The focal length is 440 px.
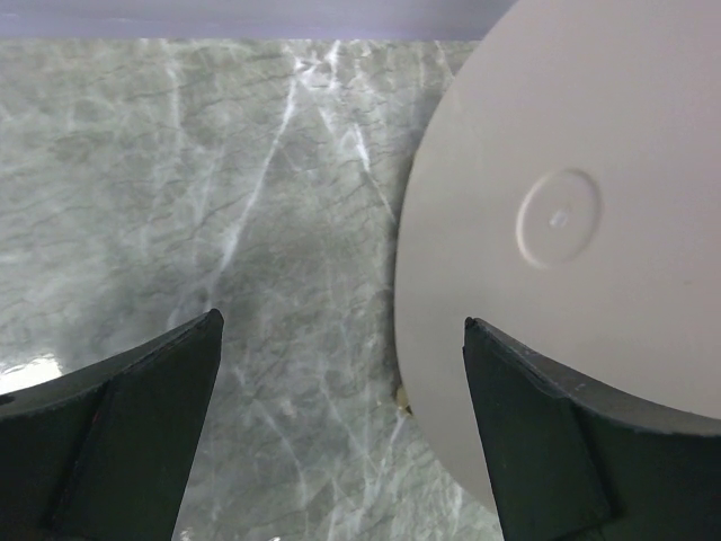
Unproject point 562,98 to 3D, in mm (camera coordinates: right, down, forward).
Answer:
(81, -70, 175)

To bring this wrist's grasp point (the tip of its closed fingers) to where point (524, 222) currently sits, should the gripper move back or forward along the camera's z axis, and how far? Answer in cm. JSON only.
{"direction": "forward", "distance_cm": 3.9}

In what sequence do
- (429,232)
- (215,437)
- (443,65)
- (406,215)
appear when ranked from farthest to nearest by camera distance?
(443,65) → (406,215) → (429,232) → (215,437)

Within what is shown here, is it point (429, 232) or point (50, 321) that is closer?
point (50, 321)

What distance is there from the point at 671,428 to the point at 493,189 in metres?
0.162

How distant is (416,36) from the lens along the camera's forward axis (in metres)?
0.316

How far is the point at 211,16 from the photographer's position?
0.801 ft

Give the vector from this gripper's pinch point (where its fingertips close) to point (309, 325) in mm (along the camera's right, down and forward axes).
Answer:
(-22, 12, 102)

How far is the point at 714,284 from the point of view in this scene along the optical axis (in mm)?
125

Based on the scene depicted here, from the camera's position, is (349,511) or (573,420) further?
(349,511)

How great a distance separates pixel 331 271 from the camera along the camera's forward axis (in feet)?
0.862

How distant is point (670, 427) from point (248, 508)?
0.217 m

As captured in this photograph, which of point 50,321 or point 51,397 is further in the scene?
point 50,321

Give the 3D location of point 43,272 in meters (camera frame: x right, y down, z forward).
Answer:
(-0.142, -0.001, 0.197)

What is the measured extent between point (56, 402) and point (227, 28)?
0.241 metres

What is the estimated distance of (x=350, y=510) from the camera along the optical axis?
24.9cm

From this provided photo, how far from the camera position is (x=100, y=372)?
9.2 centimetres

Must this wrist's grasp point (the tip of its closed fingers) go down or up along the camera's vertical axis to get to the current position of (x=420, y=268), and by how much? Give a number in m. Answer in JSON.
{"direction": "up", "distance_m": 0.020}

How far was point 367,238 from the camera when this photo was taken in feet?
0.908

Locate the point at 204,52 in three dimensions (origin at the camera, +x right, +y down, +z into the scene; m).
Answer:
(-0.086, -0.123, 0.243)

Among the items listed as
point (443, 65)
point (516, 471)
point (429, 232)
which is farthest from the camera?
point (443, 65)

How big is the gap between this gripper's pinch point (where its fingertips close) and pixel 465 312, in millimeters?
89

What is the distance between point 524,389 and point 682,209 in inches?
3.40

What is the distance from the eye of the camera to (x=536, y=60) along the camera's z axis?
188 millimetres

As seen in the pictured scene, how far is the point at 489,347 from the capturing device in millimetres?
121

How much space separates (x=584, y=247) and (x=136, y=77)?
0.746ft

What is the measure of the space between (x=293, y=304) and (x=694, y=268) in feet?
0.598
